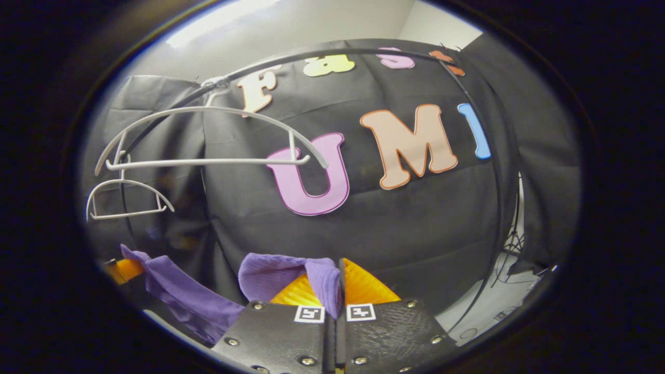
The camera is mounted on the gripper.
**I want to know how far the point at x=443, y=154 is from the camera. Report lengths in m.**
approximately 0.507 meters

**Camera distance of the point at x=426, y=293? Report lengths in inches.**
approximately 20.0 inches

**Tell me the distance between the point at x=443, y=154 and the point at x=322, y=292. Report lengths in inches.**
approximately 25.0 inches

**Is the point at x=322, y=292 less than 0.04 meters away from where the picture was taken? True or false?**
false

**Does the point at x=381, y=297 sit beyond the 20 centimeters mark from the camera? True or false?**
false

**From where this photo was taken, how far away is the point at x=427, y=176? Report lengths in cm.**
approximately 52.4 centimeters

